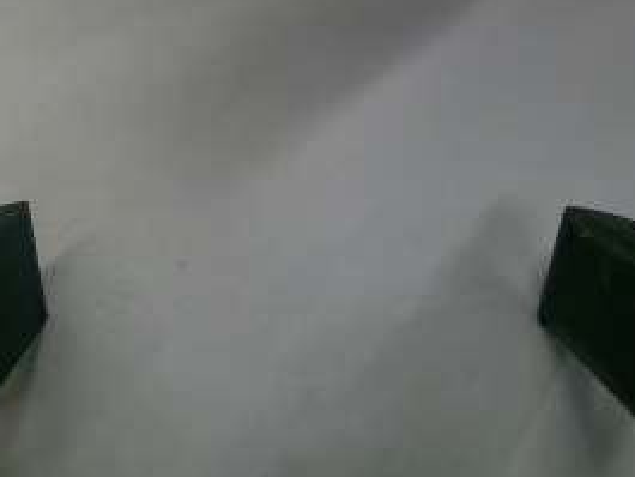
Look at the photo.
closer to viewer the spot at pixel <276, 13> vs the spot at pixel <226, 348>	spot at pixel <226, 348>
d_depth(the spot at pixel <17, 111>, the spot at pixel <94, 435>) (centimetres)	2.3
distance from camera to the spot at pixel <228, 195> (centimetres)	10.7
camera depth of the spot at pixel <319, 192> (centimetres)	10.9
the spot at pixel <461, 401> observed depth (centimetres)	9.6
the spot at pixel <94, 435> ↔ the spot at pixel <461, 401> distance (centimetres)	6.4
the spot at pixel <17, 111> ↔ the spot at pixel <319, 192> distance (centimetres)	6.9
